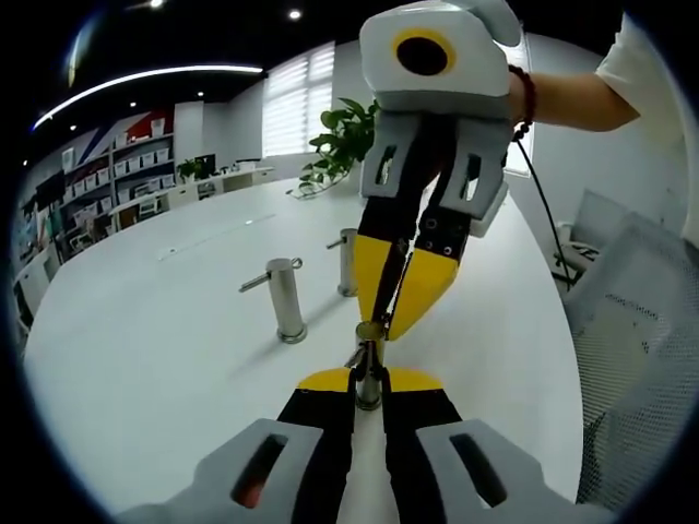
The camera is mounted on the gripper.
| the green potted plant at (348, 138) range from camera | 68.4 centimetres |
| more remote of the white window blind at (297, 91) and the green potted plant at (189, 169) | the white window blind |
